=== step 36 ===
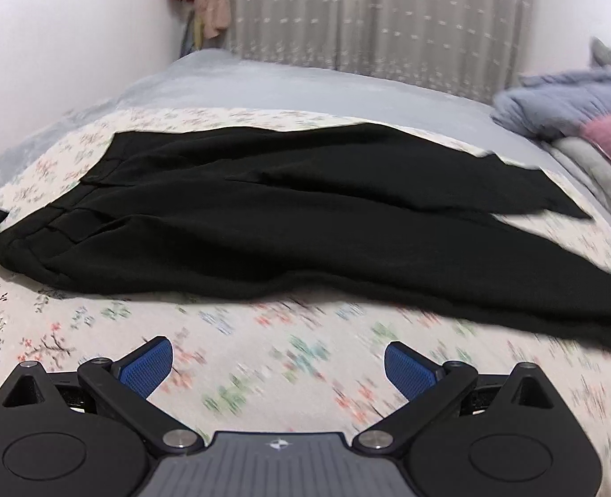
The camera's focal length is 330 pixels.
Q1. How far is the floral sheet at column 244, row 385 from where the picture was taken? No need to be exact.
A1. 9 inches

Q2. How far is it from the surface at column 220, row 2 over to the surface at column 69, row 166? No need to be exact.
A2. 79 inches

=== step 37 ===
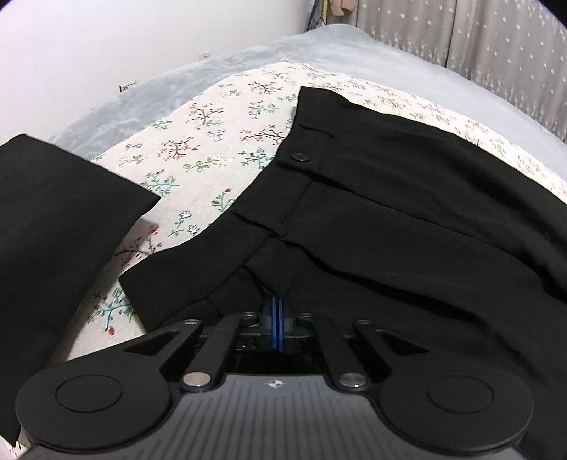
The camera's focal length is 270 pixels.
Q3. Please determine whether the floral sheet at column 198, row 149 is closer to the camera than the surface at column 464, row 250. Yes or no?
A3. No

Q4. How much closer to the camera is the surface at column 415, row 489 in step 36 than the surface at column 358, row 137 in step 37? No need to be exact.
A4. 8 inches

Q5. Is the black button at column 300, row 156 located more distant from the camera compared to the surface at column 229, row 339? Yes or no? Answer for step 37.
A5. Yes

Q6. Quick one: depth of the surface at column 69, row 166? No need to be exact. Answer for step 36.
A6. 19 inches

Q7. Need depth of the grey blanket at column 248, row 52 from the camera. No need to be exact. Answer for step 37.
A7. 21 inches

